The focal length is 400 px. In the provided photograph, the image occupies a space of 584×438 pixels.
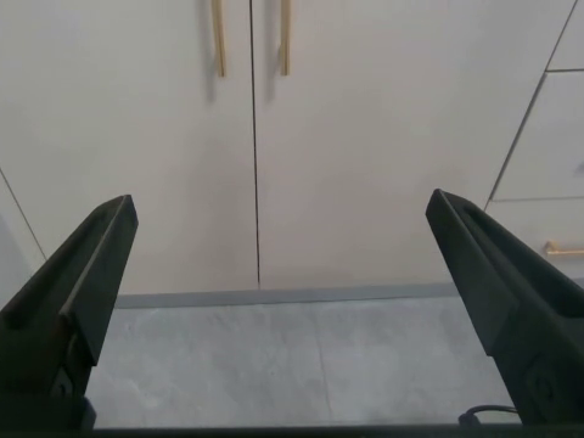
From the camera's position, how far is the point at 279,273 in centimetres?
79.6

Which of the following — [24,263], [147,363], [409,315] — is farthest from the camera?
[409,315]

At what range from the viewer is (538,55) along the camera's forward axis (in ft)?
1.846

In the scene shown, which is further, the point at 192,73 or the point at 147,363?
the point at 147,363

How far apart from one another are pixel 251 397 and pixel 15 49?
68.5cm

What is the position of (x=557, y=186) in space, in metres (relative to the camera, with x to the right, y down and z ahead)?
(0.448, -0.054, 0.714)

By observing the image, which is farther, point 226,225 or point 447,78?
point 226,225

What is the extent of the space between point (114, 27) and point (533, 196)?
710mm

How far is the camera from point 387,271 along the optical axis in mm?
820

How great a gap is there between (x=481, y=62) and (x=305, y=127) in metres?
0.248

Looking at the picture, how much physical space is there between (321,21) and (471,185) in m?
0.379

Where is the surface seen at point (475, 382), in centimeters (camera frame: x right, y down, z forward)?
(35.4, 31.9, 79.9)

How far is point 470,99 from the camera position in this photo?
0.594m

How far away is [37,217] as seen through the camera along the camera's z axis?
65.0 centimetres

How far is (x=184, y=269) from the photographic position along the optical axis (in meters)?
0.764

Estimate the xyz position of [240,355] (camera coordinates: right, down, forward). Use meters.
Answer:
(-0.109, 0.284, 0.812)

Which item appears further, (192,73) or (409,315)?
(409,315)

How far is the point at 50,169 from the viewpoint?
0.595 m

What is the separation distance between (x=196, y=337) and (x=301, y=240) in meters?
0.322

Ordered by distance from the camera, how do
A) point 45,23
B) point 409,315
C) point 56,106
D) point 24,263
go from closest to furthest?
1. point 45,23
2. point 56,106
3. point 24,263
4. point 409,315

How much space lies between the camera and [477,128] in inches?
24.66

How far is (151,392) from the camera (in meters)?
0.744

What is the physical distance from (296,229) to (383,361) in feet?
1.119
